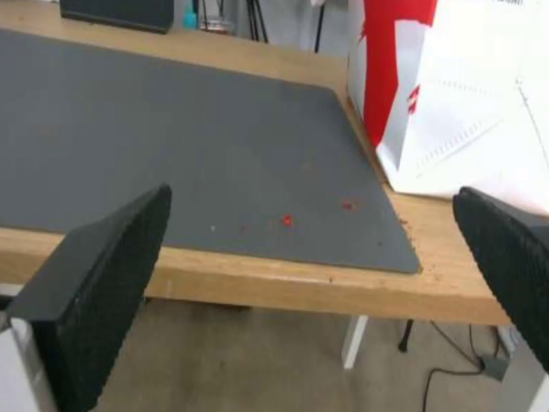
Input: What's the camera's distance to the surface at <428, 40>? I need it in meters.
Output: roughly 0.30 m
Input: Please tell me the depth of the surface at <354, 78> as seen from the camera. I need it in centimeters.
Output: roughly 43 cm
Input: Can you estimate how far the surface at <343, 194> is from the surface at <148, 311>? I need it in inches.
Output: roughly 44 in
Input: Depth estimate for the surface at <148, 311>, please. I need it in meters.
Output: roughly 1.26 m
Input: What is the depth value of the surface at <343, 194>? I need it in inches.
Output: roughly 13 in
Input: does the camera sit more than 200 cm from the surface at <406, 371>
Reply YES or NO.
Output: NO
